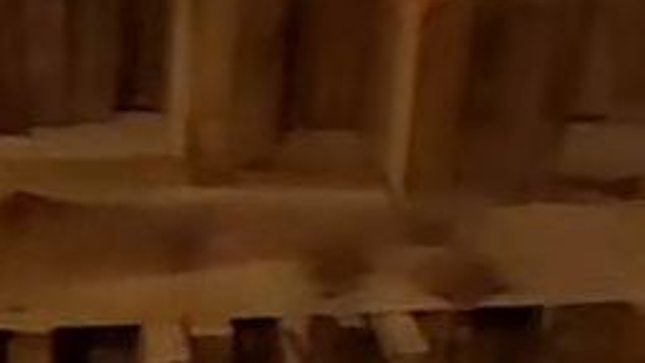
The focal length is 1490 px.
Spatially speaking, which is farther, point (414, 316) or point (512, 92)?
point (414, 316)

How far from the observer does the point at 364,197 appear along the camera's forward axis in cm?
59.8

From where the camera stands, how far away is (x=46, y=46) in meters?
0.59

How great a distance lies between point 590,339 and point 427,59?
20.2 cm

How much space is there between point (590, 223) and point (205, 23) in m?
0.20

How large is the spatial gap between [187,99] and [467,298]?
161 mm

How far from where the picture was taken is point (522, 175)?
1.945ft

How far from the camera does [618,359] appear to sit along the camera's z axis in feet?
2.15

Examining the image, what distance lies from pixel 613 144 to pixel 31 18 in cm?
24.3

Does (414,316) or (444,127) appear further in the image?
(414,316)

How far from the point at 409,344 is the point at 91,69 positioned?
176 mm

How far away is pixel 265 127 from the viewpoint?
0.57 meters

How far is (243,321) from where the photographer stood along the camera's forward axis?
0.61m

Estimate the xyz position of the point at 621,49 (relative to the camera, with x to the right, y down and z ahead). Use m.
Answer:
(0.122, -0.054, 0.611)

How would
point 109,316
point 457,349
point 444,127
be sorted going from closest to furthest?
point 444,127 < point 109,316 < point 457,349

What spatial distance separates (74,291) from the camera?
59.0 cm

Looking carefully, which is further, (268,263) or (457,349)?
(457,349)

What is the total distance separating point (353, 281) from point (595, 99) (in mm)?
125

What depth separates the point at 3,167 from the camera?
1.828 ft

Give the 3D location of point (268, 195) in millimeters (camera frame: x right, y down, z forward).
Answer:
(-21, 5, 586)

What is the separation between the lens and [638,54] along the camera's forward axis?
62.6 cm

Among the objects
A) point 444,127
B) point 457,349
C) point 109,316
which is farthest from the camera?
point 457,349

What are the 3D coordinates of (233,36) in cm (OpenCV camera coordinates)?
(-3.3, -5.3, 54.2)
